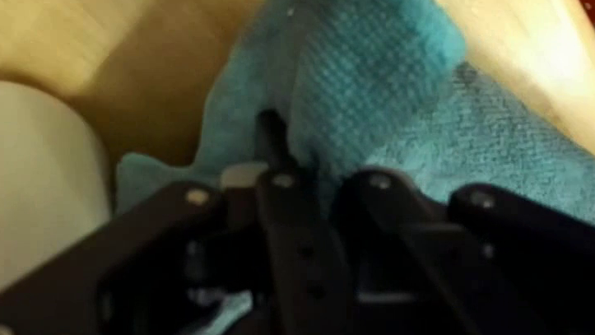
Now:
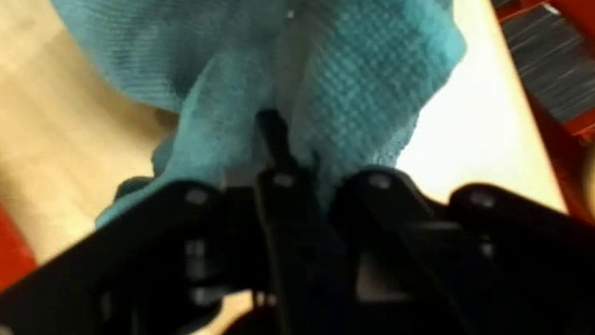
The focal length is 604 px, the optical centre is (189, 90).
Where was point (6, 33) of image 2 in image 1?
hidden
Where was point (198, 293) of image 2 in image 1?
on the gripper
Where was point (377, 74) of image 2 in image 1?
moved
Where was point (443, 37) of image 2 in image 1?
moved
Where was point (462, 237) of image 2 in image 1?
on the gripper
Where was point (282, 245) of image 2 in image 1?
on the gripper
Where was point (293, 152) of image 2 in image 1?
on the gripper
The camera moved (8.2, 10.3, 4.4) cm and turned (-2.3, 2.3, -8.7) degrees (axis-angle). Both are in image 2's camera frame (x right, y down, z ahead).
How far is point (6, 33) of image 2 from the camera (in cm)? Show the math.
Same point in image 1: hidden, so can't triangulate
Depth ≈ 24.4 cm
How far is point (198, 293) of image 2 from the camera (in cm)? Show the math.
Same point in image 1: it moves with the camera, so can't triangulate
Depth ≈ 12.1 cm
